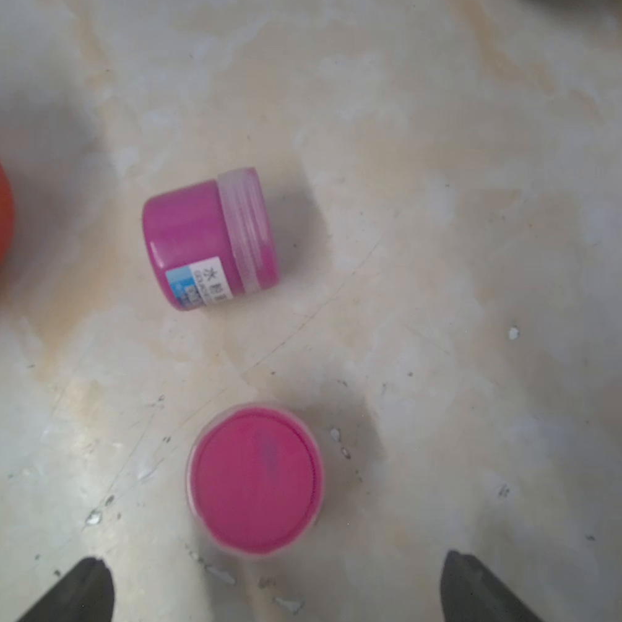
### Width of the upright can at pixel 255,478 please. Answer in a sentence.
To grasp the upright can at pixel 255,478, the gripper must open about 1.2 in.

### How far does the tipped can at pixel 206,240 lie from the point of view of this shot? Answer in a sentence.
The distance between the camera and the tipped can at pixel 206,240 comes out to 4.4 in.

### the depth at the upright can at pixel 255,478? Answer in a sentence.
Measured from the camera, the upright can at pixel 255,478 is 3.8 in away.

